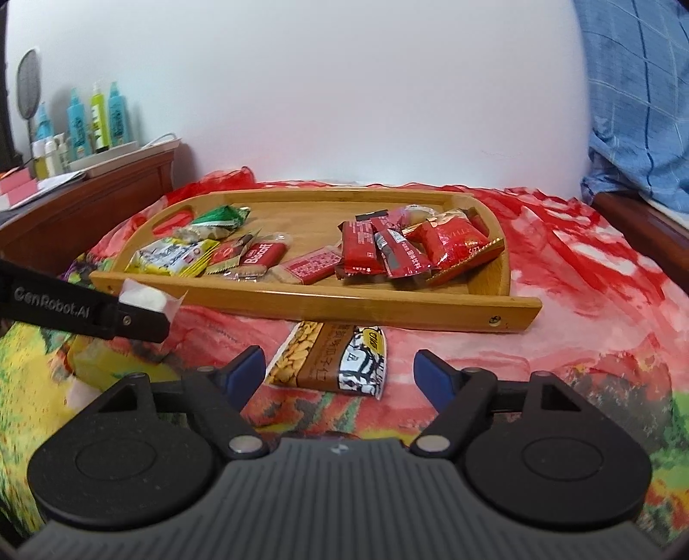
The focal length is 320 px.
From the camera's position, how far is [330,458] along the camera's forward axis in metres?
0.053

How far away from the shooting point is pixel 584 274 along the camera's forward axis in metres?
0.241

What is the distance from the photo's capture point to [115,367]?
0.582 ft

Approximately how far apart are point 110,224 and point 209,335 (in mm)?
452

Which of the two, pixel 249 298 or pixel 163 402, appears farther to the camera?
pixel 249 298

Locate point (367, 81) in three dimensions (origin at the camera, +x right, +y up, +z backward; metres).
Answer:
(0.053, 0.389, -0.566)

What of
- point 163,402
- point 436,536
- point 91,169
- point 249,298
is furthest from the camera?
point 91,169

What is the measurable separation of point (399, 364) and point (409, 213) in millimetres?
171

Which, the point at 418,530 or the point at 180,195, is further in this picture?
the point at 180,195

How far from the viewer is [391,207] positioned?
15.55 inches

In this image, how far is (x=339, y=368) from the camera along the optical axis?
0.164 meters

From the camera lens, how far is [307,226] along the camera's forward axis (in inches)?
13.76

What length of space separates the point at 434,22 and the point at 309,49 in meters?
0.265

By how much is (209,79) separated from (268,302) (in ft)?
2.186

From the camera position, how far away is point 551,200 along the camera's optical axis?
1.725 feet

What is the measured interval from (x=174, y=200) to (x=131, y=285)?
473 mm

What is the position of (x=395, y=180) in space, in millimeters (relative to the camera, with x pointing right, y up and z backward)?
(117, 199, -658)

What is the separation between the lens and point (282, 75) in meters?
0.583

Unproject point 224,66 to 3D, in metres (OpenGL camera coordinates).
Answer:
(-0.265, 0.471, -0.585)

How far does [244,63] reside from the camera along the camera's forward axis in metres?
0.577

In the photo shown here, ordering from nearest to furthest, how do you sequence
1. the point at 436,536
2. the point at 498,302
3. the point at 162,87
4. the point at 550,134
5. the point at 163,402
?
the point at 436,536, the point at 163,402, the point at 498,302, the point at 550,134, the point at 162,87

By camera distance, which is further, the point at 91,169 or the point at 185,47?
the point at 185,47

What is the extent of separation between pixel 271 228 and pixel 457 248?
0.688 feet
